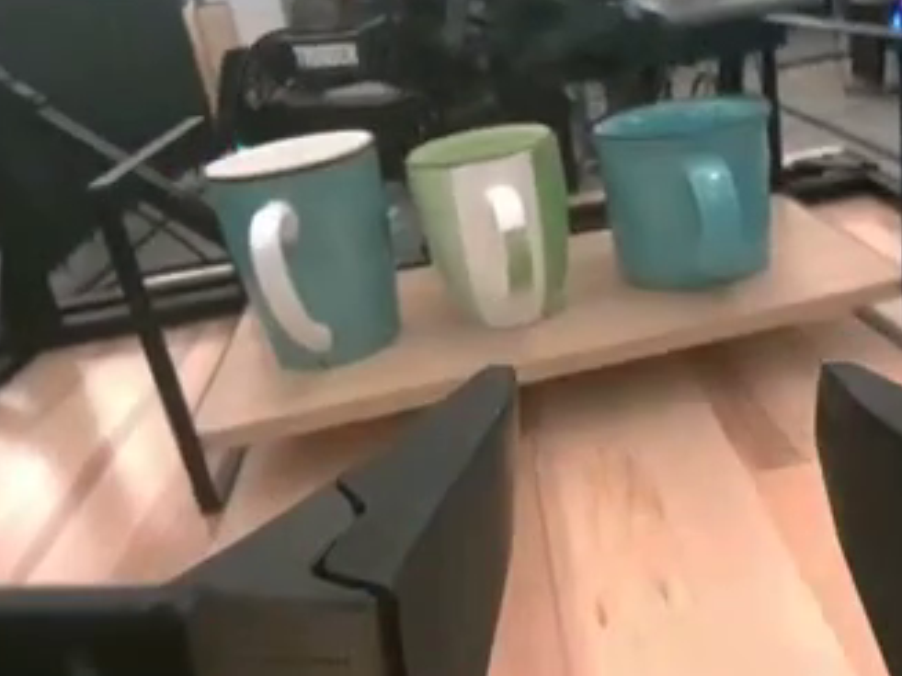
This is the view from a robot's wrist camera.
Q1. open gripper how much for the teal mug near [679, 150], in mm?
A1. roughly 95 mm

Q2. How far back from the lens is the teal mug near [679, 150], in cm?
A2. roughly 50.0 cm

